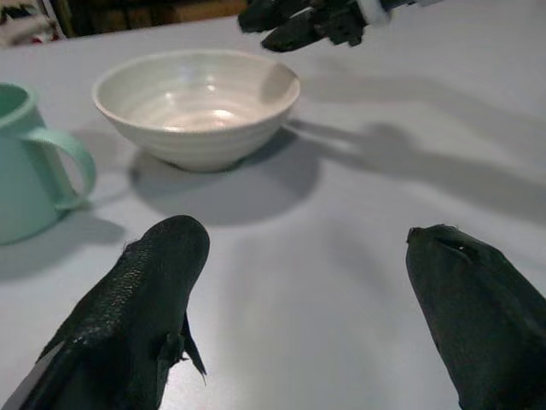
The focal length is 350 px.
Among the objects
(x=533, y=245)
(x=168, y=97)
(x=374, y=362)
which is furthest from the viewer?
(x=168, y=97)

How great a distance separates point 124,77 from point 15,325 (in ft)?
0.644

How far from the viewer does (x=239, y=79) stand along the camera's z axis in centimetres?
32.1

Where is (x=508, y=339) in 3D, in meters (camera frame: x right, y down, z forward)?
(0.041, 0.024, 0.061)

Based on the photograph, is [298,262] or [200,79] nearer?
[298,262]

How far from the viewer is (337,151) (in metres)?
0.313

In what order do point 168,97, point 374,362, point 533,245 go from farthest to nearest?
point 168,97
point 533,245
point 374,362

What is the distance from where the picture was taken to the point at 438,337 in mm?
84

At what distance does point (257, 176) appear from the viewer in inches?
11.07

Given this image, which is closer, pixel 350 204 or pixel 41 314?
pixel 41 314

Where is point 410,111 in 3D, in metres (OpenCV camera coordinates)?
(0.147, -0.102, 0.377)

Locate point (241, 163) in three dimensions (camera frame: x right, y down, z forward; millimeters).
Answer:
(-28, -35, 292)

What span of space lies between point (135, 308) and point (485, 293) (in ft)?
0.217

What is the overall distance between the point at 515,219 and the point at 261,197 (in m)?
0.188

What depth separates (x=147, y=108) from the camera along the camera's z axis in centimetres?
30.2

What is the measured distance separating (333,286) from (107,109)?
0.206 m

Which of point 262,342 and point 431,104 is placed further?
point 431,104

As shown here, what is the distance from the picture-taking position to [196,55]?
316 mm

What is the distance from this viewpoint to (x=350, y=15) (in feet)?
0.750

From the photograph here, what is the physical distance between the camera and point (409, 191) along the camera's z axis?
0.903ft

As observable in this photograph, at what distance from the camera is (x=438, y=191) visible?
0.907ft

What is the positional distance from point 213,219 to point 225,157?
0.047m

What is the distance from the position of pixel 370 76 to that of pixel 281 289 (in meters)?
0.338
